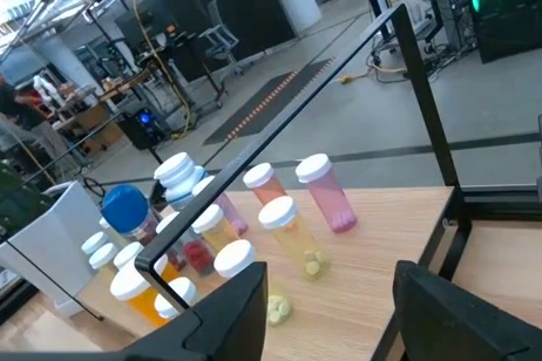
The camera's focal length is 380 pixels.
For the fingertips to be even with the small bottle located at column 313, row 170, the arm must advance 17.5 centimeters.
